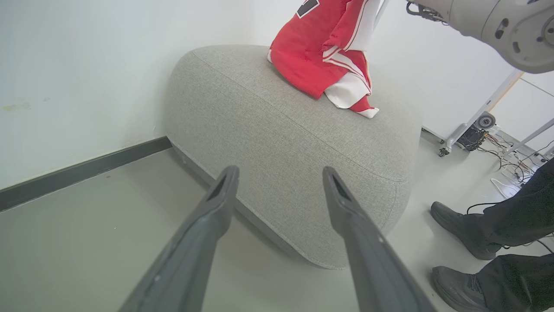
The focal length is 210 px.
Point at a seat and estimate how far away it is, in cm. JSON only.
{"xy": [281, 129], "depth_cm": 37.3}
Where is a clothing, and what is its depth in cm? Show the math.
Position in the image: (316, 56)
Edge pixels: (267, 57), (366, 59)
Size in pixels = √((366 − 267)² + (59 − 57)²) = 99 px
Real size ≈ 20.3 cm
Distance = focal length × real size / size in pixels = 210 × 20.3 / 99 = 43.1 cm
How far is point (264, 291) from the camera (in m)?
0.46
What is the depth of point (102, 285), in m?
0.36
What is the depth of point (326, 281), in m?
0.53
